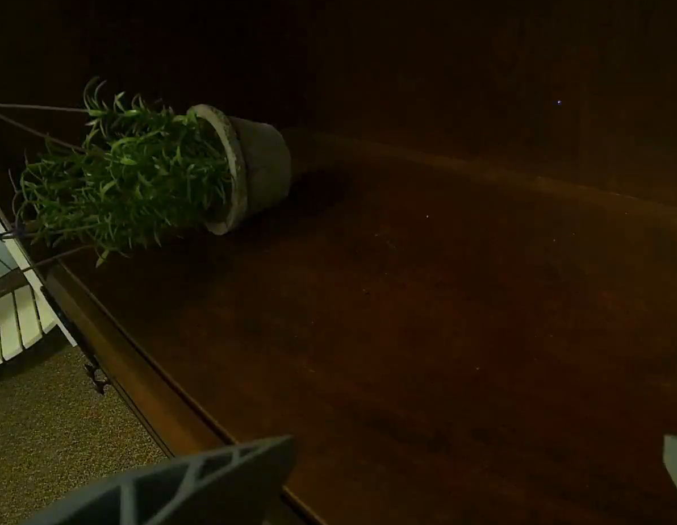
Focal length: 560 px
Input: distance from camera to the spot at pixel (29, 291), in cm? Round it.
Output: 222 centimetres
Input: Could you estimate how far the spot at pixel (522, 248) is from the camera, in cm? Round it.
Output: 33 centimetres
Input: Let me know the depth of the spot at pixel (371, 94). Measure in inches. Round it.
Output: 20 inches
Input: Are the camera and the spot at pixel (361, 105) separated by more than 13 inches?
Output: Yes
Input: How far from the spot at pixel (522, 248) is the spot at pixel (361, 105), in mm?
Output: 262 millimetres
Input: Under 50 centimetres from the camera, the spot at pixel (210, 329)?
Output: Yes
